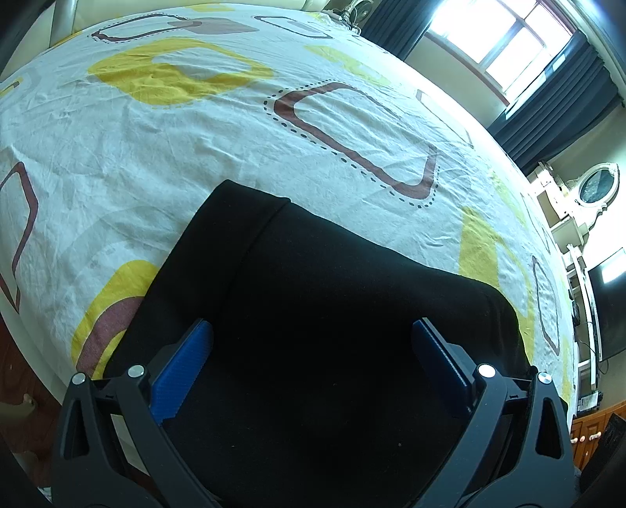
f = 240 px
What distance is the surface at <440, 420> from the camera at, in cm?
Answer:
roughly 10.1 cm
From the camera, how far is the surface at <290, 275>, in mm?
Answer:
roughly 111 mm
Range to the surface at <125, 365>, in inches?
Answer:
roughly 2.9 in
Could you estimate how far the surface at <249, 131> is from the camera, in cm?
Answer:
roughly 18.3 cm
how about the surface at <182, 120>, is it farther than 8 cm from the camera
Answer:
yes
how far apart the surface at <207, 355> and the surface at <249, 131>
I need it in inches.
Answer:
roughly 6.9 in
